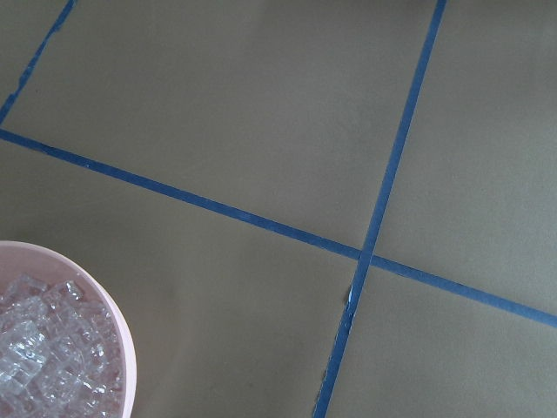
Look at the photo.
nearer to lens (the spot at x=112, y=347 / the spot at x=235, y=107) = The spot at x=112, y=347
which nearer the spot at x=186, y=279 or the spot at x=452, y=50 = The spot at x=186, y=279
the spot at x=112, y=347 ↔ the spot at x=450, y=377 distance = 28 centimetres
